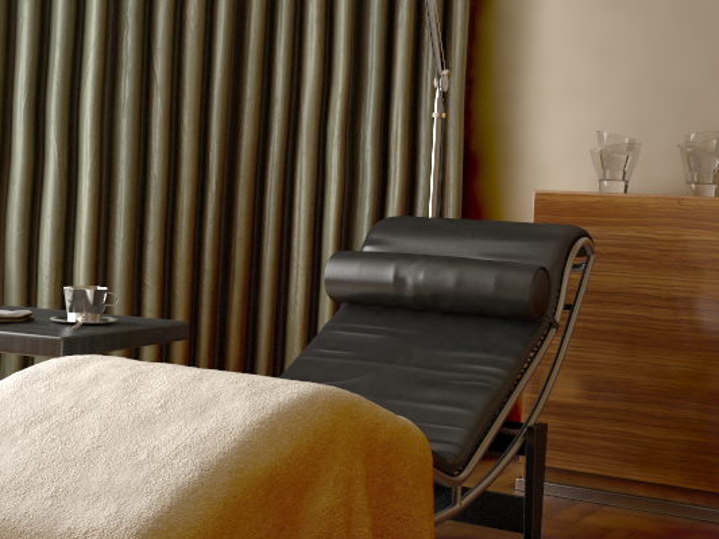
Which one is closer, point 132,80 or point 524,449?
point 524,449

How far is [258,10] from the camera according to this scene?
371 cm

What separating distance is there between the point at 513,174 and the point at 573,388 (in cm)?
88

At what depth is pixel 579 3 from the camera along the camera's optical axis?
388 centimetres

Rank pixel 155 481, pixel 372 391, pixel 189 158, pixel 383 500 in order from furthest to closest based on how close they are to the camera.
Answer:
pixel 189 158
pixel 372 391
pixel 383 500
pixel 155 481

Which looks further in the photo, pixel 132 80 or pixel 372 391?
pixel 132 80

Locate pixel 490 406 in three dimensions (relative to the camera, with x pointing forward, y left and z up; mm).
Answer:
(2550, -281, -293)

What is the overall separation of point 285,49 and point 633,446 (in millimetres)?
1615

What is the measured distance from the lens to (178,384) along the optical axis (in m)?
1.99

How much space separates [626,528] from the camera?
3.15 metres

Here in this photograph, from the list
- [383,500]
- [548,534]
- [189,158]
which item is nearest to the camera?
[383,500]

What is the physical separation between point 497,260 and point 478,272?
0.06m

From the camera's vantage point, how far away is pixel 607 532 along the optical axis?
3103 millimetres

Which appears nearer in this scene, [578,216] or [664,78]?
[578,216]

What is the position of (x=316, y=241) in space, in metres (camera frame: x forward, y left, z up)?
(3.89, 0.14, 0.09)

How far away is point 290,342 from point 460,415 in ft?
4.55

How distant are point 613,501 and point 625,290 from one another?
0.61 metres

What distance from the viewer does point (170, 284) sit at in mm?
3705

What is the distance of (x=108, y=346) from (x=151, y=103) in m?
1.24

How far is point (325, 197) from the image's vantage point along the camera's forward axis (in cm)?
383

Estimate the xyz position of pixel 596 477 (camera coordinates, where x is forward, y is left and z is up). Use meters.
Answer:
(3.44, -0.69, -0.60)

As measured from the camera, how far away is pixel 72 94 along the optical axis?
3613 millimetres

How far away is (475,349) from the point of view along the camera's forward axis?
2.74 metres
